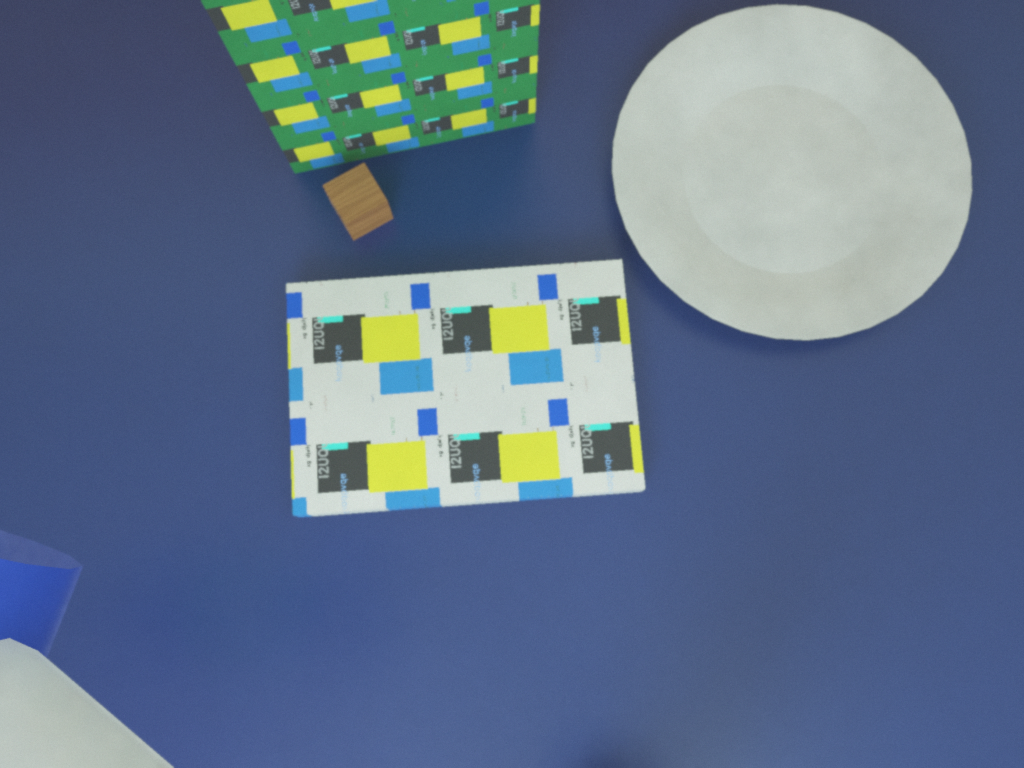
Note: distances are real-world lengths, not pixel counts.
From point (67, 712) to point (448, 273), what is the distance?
47.5 centimetres

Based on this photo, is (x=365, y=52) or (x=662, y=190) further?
(x=662, y=190)

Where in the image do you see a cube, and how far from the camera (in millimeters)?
(358,201), 696 millimeters

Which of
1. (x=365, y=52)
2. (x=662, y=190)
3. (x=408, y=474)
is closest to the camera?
(x=365, y=52)

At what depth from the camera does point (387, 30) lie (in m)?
0.582

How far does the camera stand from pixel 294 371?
0.685m

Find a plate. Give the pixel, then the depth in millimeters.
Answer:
(792, 172), 732 millimeters

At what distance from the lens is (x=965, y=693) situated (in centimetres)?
65.9

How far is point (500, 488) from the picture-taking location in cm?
66.8

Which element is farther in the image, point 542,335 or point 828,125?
point 828,125

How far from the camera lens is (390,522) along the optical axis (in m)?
0.684

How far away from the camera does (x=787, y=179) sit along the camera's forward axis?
73.1 centimetres

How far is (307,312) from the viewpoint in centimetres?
69.4

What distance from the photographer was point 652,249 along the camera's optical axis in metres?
0.702

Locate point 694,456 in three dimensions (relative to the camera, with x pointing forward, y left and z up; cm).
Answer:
(69.2, -13.2, -5.2)

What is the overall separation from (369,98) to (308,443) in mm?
242

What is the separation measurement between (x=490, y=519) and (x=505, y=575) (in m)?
0.041

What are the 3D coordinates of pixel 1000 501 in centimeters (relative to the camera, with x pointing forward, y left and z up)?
(68.5, -34.9, -8.4)

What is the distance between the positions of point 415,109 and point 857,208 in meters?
0.338
